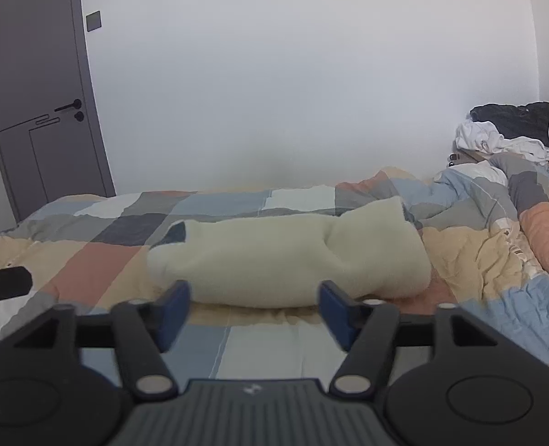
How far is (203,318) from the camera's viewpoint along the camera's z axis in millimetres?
491

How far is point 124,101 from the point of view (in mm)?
1462

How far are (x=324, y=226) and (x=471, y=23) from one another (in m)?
1.274

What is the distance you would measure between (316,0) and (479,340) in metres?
1.439

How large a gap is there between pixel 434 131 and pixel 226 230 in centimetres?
114.7

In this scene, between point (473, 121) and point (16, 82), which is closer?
point (473, 121)

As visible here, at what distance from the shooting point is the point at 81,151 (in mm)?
1612

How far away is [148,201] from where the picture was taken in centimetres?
110.0

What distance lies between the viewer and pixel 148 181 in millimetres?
1630

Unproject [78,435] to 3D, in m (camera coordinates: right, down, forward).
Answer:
(-0.030, 0.035, 0.039)

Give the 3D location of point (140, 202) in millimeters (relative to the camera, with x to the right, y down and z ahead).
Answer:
(-456, -66, 1097)

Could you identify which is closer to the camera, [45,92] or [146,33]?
[146,33]

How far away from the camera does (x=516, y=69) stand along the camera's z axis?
1.130 metres

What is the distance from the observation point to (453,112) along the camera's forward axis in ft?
4.176

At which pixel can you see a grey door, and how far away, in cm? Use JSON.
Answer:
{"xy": [40, 107], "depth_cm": 152.7}

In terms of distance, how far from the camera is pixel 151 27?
4.204 feet

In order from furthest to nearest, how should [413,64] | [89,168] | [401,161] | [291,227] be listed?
[89,168] > [401,161] > [413,64] > [291,227]

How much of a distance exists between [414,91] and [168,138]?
3.726 feet
